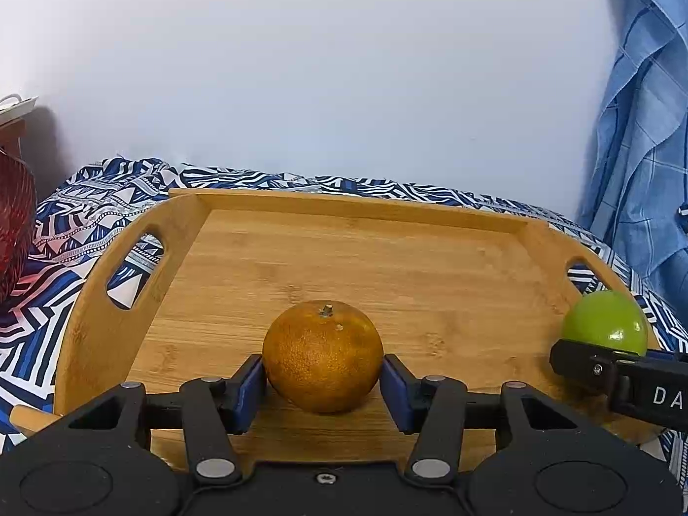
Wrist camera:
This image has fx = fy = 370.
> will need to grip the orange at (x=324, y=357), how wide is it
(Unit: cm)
4.8
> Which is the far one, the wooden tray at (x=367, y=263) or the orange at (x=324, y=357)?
wooden tray
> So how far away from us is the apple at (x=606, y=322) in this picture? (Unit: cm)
15.1
